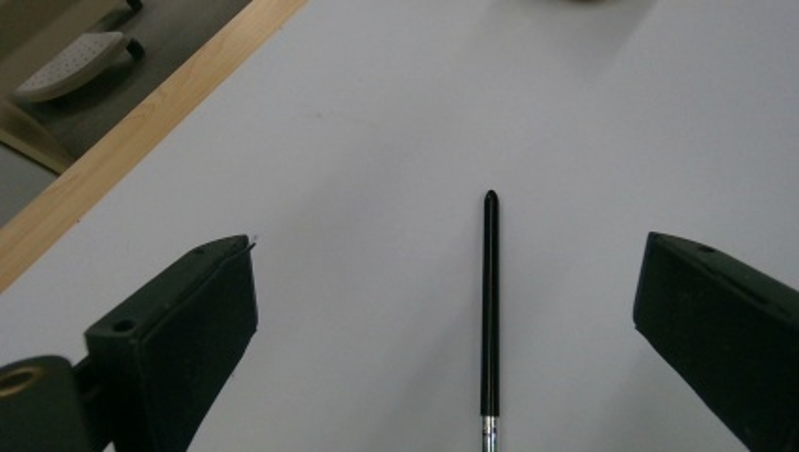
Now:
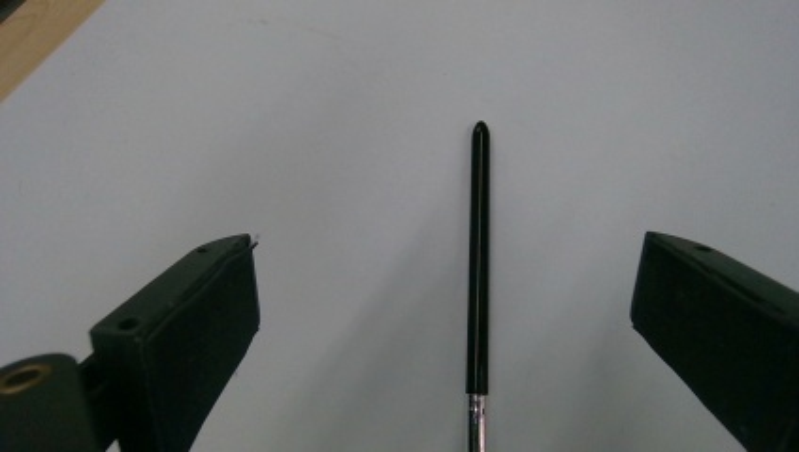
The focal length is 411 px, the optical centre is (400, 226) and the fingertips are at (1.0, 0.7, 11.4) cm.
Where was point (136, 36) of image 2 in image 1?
[220, 127]
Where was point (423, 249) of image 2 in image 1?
[442, 292]
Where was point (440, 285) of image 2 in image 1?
[456, 321]
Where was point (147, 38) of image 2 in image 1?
[228, 128]
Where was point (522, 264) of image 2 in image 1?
[529, 304]
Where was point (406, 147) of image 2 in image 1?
[429, 212]
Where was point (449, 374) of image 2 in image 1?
[465, 400]
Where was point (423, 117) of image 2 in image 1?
[443, 188]
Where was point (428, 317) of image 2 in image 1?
[447, 349]
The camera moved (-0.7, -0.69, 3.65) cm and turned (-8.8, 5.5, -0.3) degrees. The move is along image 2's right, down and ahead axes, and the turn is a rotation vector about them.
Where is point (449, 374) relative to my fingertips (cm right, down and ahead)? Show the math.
In image 1: (465, 400)
Lens distortion: small
Without the rotation = (465, 400) rotated by (8.8, -5.5, 0.3) degrees = (422, 328)
Parallax in y = 328 − 374 = -46 px
Pixels from centre = 328 − 226 = 102 px
Depth = (focal length × move down − pixels from centre × move ahead) / parallax = (411 × (-0.69) − 102 × 3.65) / (-46) = (-283.59 − 372.3) / (-46) = -655.89 / (-46) = 14.3 cm
Right of the camera = (x − centre x) × depth / focal length = (449 − 400) × 14.3 / 411 = 1.7 cm
Down from the camera = (y − centre y) × depth / focal length = (374 − 226) × 14.3 / 411 = 5.1 cm
From the fingertips = (right, down, depth) − fingertips = (1.7, 5.1, 14.3) − (1.0, 0.7, 11.4) = (0.7, 4.4, 2.9) cm
If I closed now, would that point be between the fingertips? no
